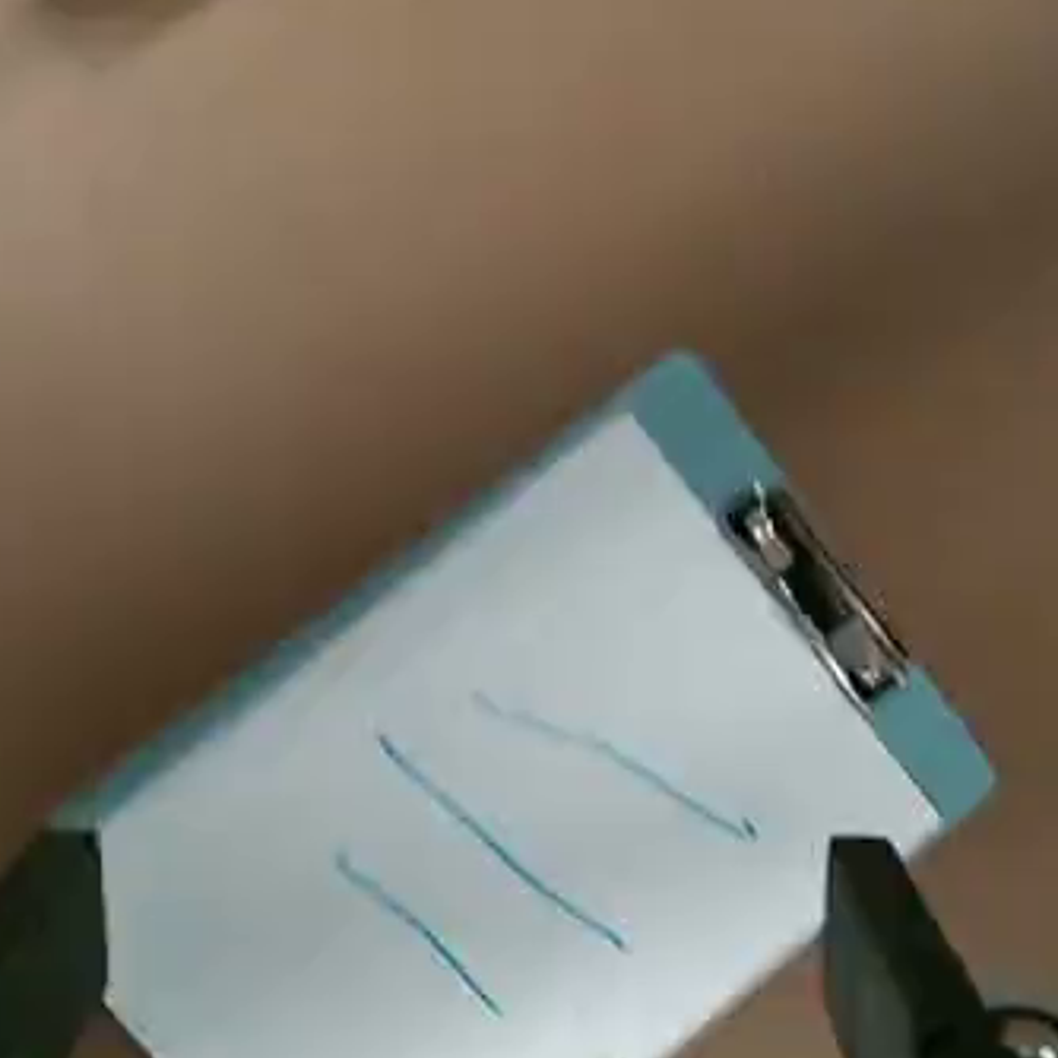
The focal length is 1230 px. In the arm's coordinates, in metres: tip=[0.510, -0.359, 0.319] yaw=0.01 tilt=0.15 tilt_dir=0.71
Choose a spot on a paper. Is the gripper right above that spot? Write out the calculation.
Paper: pixel (505, 850)
Going straight down, the gripper lands at: (432, 564)
Offset right in the image ≈ 0.028 m
Offset up in the image ≈ -0.112 m
Image right, in the arm's axes = (cos(yaw), sin(yaw)) = (cos(0.01), sin(0.01)) = (1.000, 0.010)
Image up, in the arm's axes = (-sin(yaw), cos(yaw)) = (-0.010, 1.000)
Move = offset right · image right + offset up · image up = 0.028 · (1.000, 0.010) + (-0.112) · (-0.010, 1.000) = (0.029, -0.112) m
New position = tip + move = (0.510, -0.359) + (0.029, -0.112) = (0.539, -0.471) m
Distance to move = √(0.029² + (-0.112)²) = 0.116 m
Lined up (within 0.02 m)? 0.116 ≥ 0.02, so no
